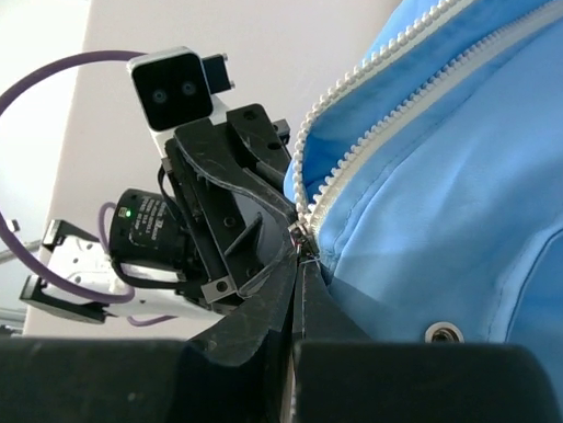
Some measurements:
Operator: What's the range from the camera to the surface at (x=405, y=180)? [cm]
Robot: 12.6 cm
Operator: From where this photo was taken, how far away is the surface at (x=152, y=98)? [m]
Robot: 0.263 m
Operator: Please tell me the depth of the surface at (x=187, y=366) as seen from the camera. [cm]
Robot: 3.5 cm
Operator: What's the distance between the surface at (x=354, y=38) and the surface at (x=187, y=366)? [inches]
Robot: 33.8 in
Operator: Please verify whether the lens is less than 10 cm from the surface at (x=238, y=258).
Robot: nope
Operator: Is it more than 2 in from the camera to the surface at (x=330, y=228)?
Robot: yep
